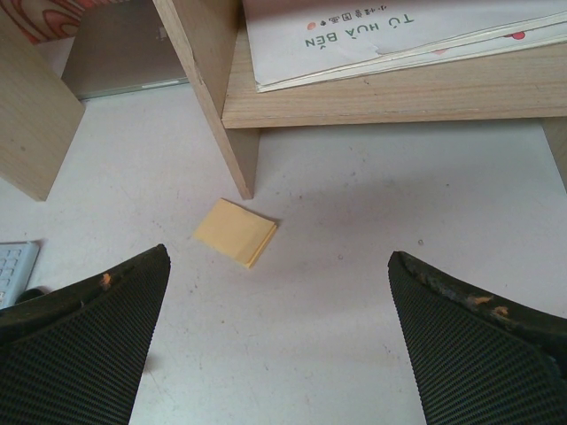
Estimate the distance that separates pixel [42, 255] and pixel [366, 276]. (in millimetres) Leave out the unit. Answer: 344
How much distance separates the camera from pixel [492, 263], in millimetres? Leave out the unit. Answer: 315
the depth at pixel [366, 276], in millimetres? Leave out the unit. Answer: 324
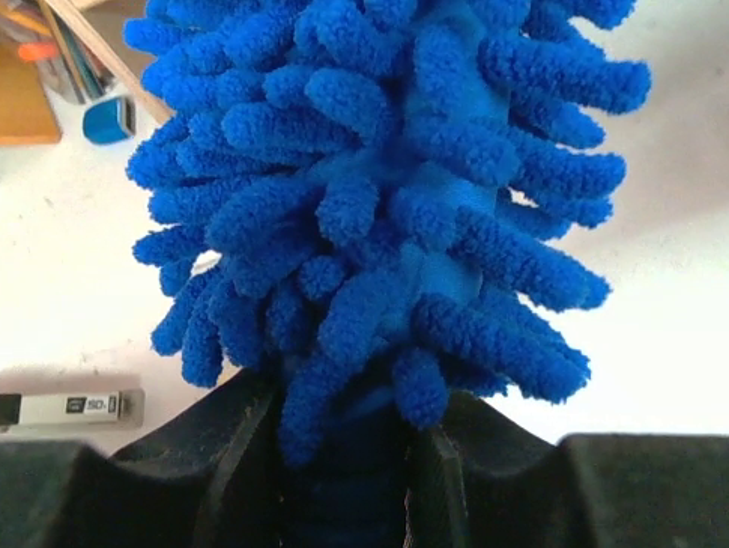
Estimate the distance that separates pixel [90, 134] and pixel [369, 280]. (in millimetres) Leave out the unit. Answer: 584
How much distance separates the camera from pixel [242, 5], in millimetres? Leave out the unit. Answer: 105
the depth at pixel [408, 83], in millimetres? Leave out the unit. Answer: 96
